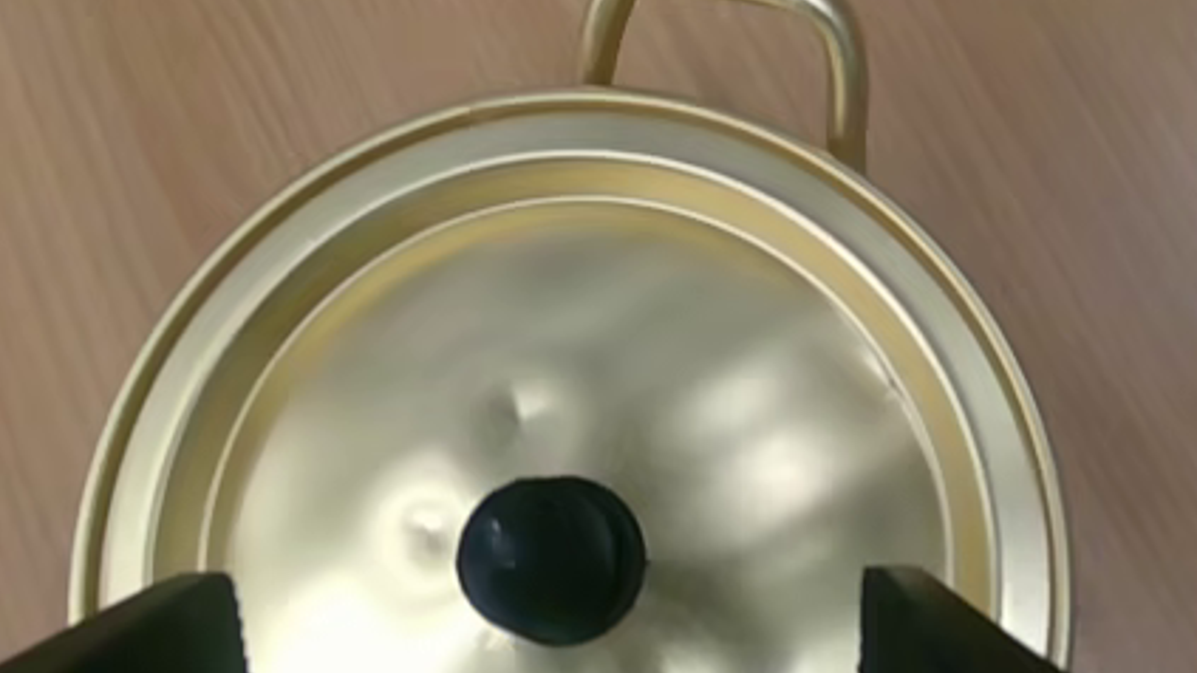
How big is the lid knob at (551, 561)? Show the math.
Physical size ≈ 2.5 cm
Endpoints: (551, 479), (551, 646)
Size in the image = 646 − 479 = 167 px
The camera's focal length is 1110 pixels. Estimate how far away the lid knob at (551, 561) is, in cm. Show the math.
Depth = focal length × physical size / size in the image = 1110 × 2.5 / 167 = 16.6 cm
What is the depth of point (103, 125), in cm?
30.5
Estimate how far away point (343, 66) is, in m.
0.30
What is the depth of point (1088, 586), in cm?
25.0
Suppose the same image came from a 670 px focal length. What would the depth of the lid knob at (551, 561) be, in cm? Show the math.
Depth = focal length × physical size / size in the image = 670 × 2.5 / 167 = 10.0 cm
